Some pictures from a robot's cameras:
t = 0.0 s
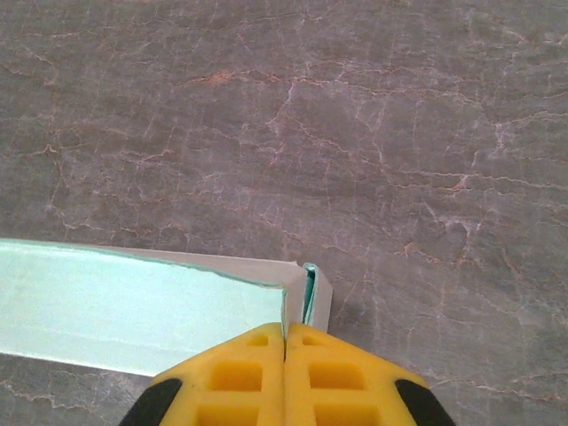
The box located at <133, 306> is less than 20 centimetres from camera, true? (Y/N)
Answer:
Y
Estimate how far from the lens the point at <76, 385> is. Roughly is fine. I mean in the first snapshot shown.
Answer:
22 centimetres
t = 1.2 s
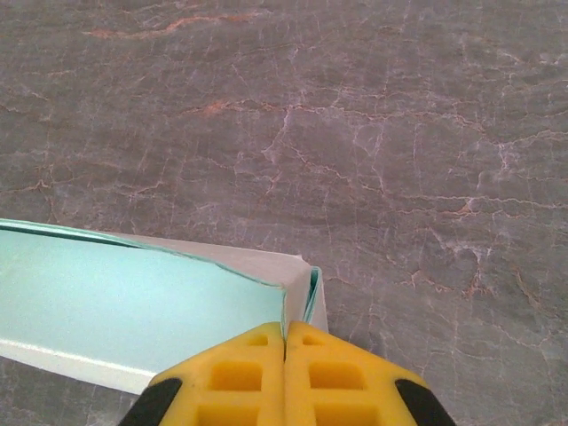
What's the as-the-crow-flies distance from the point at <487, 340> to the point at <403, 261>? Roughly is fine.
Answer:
6 centimetres
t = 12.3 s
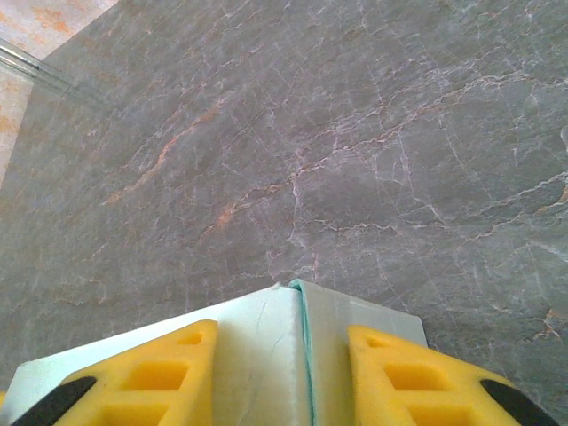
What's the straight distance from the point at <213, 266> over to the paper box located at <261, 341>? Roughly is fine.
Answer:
17 centimetres
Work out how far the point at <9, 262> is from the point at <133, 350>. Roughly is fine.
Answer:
53 centimetres
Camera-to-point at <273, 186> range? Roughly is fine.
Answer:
23 centimetres
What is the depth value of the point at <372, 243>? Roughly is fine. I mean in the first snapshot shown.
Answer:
22 centimetres
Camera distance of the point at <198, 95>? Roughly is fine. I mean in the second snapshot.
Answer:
28 centimetres
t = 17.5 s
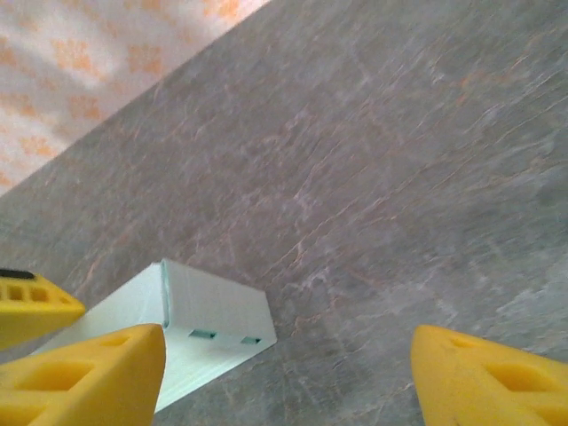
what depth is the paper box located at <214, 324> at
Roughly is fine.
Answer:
21 centimetres
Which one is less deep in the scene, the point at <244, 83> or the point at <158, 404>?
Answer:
the point at <158, 404>
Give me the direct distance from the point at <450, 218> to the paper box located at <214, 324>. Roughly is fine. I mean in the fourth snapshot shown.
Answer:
16 centimetres
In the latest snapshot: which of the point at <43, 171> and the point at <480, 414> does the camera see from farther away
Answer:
the point at <43, 171>
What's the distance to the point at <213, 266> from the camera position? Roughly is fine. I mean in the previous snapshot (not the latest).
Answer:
25 centimetres
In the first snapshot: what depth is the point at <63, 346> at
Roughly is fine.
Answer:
13 centimetres
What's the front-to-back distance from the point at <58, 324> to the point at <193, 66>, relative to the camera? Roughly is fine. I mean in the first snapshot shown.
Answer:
16 centimetres
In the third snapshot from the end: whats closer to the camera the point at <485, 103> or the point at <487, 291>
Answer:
the point at <487, 291>
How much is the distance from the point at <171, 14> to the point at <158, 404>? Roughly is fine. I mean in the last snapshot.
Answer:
44 centimetres
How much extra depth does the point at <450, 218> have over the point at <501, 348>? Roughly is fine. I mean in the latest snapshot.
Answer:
15 centimetres
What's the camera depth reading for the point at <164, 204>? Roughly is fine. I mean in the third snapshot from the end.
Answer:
25 centimetres
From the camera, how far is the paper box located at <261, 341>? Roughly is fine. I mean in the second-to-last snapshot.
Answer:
8 centimetres
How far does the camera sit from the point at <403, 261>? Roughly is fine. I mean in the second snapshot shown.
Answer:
20 centimetres
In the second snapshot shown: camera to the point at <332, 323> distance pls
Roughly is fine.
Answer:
20 centimetres
